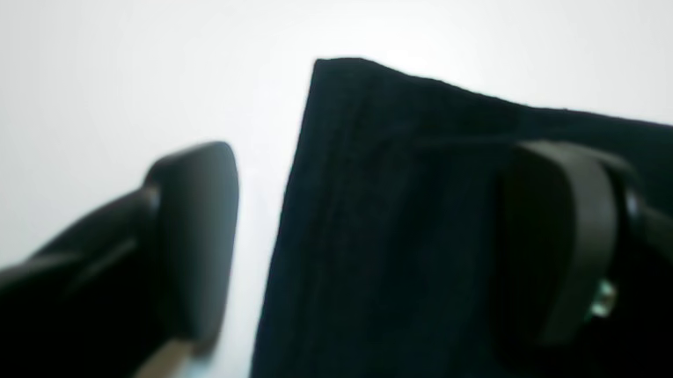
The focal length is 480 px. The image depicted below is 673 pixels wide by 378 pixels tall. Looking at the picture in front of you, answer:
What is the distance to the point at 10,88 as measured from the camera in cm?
15.1

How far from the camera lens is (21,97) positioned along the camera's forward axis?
0.493 ft

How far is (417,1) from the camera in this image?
148 millimetres

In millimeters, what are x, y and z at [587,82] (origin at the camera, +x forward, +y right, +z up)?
(137, 75, 32)

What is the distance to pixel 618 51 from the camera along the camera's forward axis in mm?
139

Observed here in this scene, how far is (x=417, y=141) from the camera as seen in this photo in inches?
4.54

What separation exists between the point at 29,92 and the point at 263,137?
0.075 metres

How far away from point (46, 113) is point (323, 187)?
0.300ft

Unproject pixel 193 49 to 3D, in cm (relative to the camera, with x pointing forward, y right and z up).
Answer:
(15.0, -4.2, 4.2)

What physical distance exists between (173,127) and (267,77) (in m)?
0.031

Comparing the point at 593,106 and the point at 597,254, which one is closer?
the point at 597,254

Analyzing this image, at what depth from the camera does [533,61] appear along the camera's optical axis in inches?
5.52

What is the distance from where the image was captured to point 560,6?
0.144 m

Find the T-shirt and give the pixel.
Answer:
(402, 341)

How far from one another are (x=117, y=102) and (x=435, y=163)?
9.6 cm

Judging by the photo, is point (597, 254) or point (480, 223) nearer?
point (597, 254)

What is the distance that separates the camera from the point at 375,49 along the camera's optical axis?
5.68 inches
